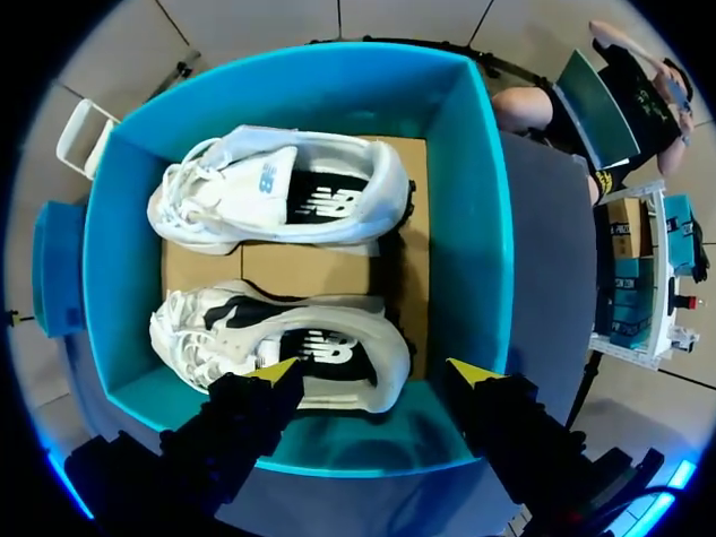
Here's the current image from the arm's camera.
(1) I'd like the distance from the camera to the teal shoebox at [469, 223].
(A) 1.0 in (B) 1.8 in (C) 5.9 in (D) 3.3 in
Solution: (C) 5.9 in
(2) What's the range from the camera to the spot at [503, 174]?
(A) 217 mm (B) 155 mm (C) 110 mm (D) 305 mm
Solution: (C) 110 mm
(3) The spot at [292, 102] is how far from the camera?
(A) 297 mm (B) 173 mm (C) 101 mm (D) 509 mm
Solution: (B) 173 mm
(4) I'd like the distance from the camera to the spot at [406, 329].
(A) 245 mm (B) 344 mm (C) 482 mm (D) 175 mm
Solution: (A) 245 mm
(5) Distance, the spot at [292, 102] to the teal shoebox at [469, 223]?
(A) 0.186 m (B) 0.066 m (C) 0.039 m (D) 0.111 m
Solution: (A) 0.186 m
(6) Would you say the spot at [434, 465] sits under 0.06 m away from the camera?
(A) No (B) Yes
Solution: (A) No
